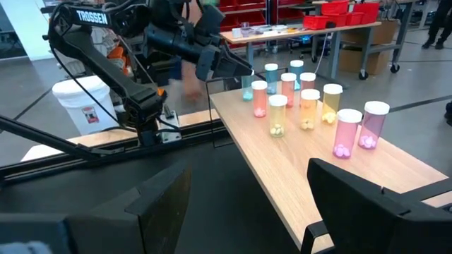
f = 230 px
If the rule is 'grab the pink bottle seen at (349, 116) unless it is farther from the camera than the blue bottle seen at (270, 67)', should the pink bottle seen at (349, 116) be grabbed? yes
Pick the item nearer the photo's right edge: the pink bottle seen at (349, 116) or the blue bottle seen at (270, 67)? the pink bottle
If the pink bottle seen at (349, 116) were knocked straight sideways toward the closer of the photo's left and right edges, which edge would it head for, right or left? right
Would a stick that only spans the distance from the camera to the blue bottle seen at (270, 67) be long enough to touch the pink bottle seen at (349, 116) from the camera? yes
